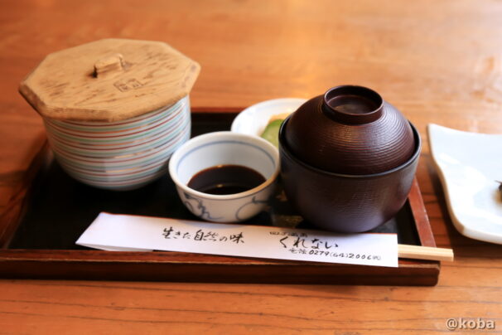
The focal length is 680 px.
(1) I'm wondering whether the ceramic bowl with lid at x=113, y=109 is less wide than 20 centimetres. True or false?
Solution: True.
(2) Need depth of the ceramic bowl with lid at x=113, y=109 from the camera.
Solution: 46.7 centimetres.
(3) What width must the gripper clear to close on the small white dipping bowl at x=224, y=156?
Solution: 8.1 centimetres.
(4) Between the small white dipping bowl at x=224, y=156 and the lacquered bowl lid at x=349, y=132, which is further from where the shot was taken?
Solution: The small white dipping bowl.
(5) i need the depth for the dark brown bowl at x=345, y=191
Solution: 43.8 centimetres.
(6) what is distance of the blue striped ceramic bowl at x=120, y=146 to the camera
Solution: 49.4 centimetres.
